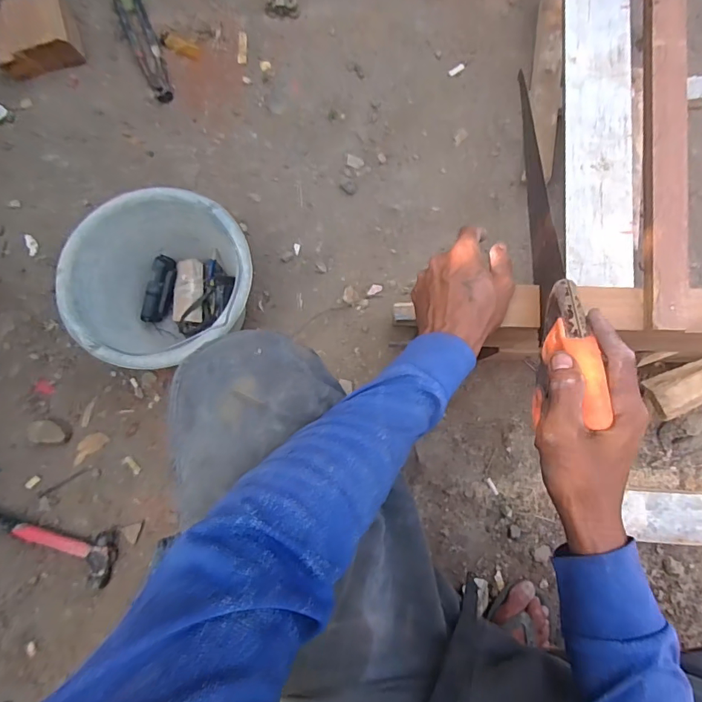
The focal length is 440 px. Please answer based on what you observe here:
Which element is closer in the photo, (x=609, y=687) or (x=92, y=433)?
(x=609, y=687)

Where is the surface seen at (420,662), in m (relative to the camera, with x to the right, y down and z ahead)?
(0.072, 0.317, 0.423)

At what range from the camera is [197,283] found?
720mm

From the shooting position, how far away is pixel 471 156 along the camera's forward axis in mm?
754

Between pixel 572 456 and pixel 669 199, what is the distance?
29.3 cm

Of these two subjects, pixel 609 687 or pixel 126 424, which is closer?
pixel 609 687

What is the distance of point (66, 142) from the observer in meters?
0.800

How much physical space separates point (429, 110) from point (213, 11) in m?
0.405

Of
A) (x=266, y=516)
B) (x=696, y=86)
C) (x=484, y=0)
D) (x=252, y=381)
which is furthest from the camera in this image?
(x=484, y=0)

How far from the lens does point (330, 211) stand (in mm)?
769

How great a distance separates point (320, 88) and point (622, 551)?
0.803 meters

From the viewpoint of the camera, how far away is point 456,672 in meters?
0.396

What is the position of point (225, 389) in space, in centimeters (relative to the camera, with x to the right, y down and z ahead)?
(-9.3, 3.0, 33.5)

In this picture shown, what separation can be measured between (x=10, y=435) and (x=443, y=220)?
2.655 ft

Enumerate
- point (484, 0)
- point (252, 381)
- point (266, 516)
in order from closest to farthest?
1. point (266, 516)
2. point (252, 381)
3. point (484, 0)

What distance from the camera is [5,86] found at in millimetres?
837

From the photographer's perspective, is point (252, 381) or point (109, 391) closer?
point (252, 381)

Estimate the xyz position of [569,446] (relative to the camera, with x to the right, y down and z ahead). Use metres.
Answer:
(0.161, 0.071, 0.308)

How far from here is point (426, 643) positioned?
433mm

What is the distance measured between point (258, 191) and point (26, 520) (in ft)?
2.193

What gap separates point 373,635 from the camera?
41.1cm

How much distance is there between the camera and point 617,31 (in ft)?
1.953

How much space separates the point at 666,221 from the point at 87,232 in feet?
2.274
